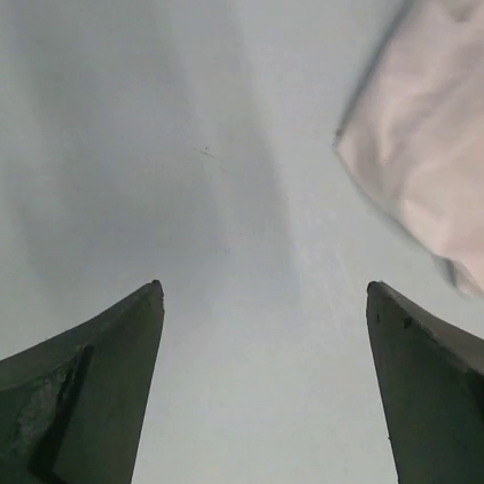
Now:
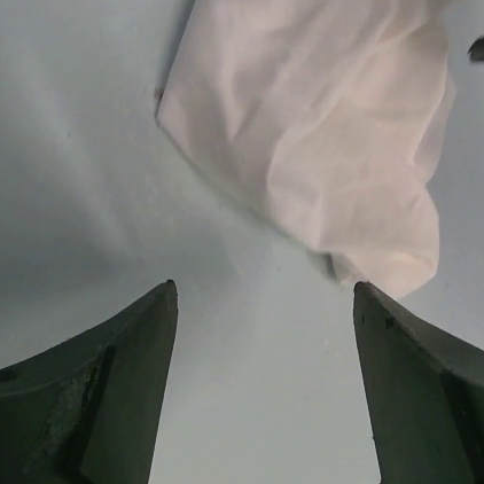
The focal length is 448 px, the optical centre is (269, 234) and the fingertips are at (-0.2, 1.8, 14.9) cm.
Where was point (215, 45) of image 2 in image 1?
[379, 103]
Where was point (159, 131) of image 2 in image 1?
[336, 157]
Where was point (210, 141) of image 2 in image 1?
[368, 166]
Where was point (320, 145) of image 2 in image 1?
[447, 176]
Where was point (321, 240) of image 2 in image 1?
[442, 248]
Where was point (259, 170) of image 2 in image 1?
[397, 190]
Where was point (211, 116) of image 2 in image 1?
[370, 149]
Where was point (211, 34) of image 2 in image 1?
[377, 96]
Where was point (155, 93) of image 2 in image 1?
[336, 132]
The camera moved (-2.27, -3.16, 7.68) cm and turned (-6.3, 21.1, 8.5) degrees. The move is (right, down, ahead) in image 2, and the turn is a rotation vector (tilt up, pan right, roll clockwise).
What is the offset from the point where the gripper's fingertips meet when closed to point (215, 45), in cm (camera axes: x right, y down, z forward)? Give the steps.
In image 1: (379, 103)
Lens distortion: small, but there's too little parallax to triangulate reliably
Depth by eye ≈ 16.3 cm
Right of the camera = (x − centre x) × depth ÷ focal length = (215 − 269) × 16.3 ÷ 448 = -2.0 cm
Down from the camera = (y − centre y) × depth ÷ focal length = (45 − 234) × 16.3 ÷ 448 = -6.9 cm
Offset = (right, down, depth) − fingertips = (-2.0, -6.9, 16.3) − (-0.2, 1.8, 14.9) = (-1.8, -8.7, 1.4) cm
Would the fingertips close on that exact spot? no
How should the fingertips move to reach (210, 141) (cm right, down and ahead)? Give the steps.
In image 1: (368, 166)
Lens distortion: small
Without the rotation = (368, 166) rotated by (6.3, -21.1, -8.5) degrees = (187, 113)
Shift in y = 113 − 141 = -28 px
Pixels from centre = 113 − 234 = -121 px
Depth = (focal length × move down − pixels from centre × move ahead) ÷ shift = (448 × (-3.16) − (-121) × 7.68) ÷ (-28) = (-1415.68 − (-929.28)) ÷ (-28) = -486.4 ÷ (-28) = 17.4 cm
Right of the camera = (x − centre x) × depth ÷ focal length = (210 − 269) × 17.4 ÷ 448 = -2.3 cm
Down from the camera = (y − centre y) × depth ÷ focal length = (141 − 234) × 17.4 ÷ 448 = -3.6 cm
Offset = (right, down, depth) − fingertips = (-2.3, -3.6, 17.4) − (-0.2, 1.8, 14.9) = (-2.1, -5.4, 2.5) cm
Would the fingertips close on that exact spot? no
